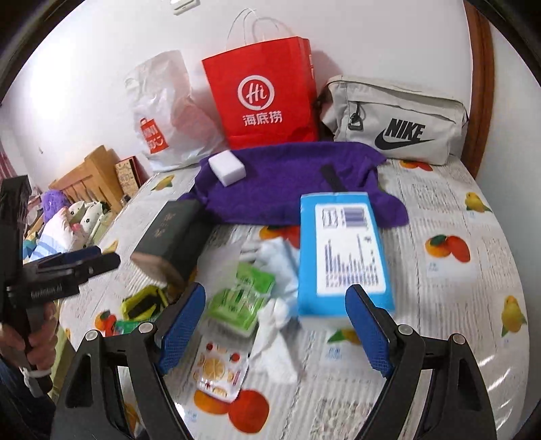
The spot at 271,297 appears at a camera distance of 8.4 inches.
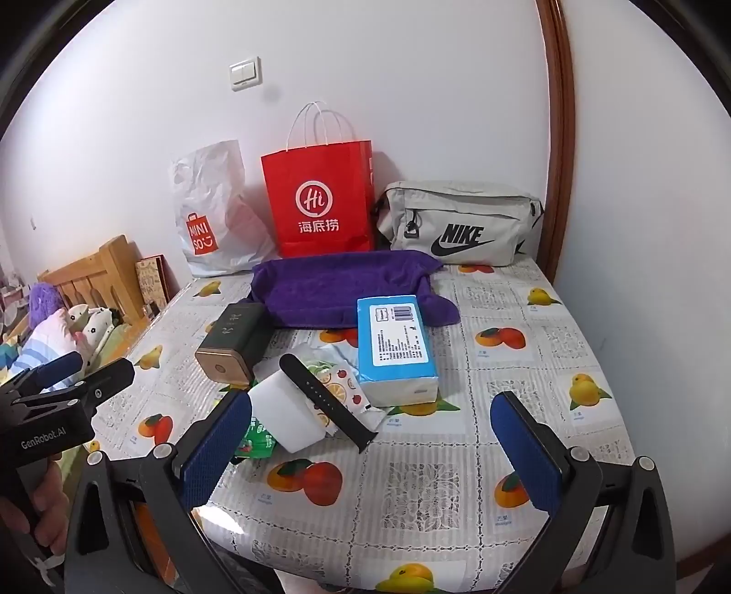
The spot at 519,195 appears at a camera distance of 21.0 inches.
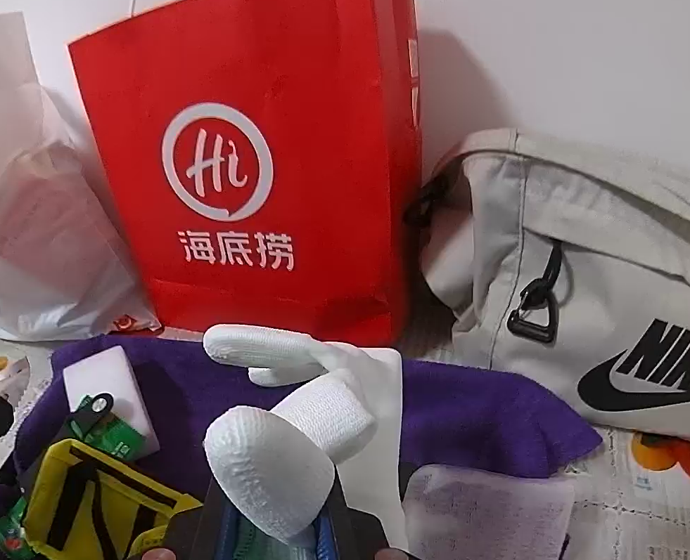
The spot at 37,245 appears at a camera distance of 11.9 inches.
